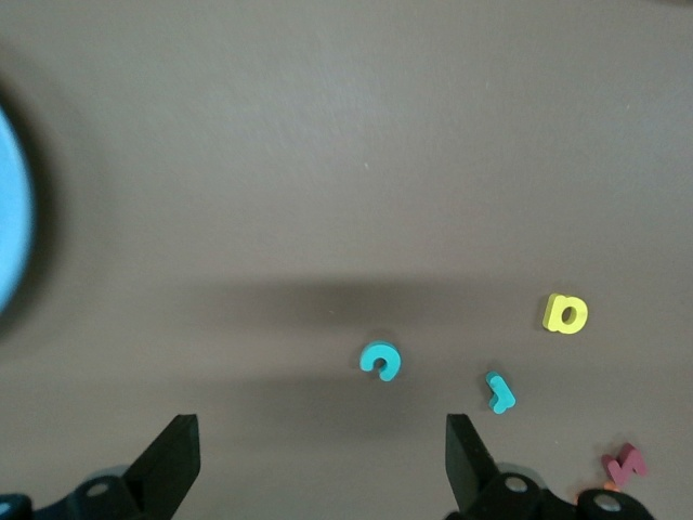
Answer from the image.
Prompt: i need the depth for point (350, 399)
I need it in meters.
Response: The camera is 0.267 meters from point (350, 399).

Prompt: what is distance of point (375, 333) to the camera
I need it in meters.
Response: I'd say 0.262 meters.

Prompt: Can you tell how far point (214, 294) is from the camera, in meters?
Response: Estimated at 0.251 meters.

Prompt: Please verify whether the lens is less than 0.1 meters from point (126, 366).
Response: No

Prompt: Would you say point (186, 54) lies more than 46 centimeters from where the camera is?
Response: No

